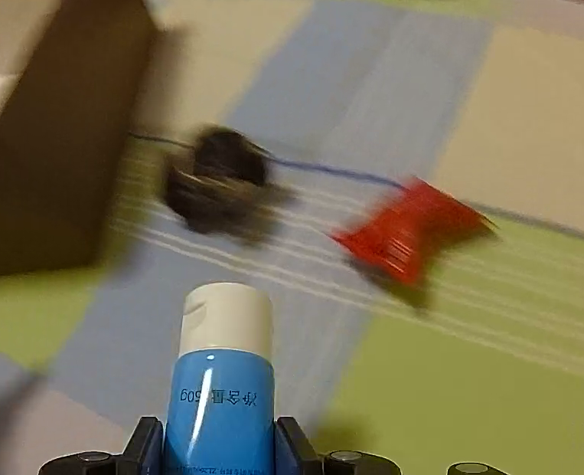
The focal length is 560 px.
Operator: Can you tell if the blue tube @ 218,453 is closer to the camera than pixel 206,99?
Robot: Yes.
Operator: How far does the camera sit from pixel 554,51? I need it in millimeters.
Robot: 352
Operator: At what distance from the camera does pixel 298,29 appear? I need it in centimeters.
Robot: 42.0
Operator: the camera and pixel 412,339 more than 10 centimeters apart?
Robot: Yes.
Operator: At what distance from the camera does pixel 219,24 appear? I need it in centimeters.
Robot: 44.8
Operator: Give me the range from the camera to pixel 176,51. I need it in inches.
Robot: 17.3
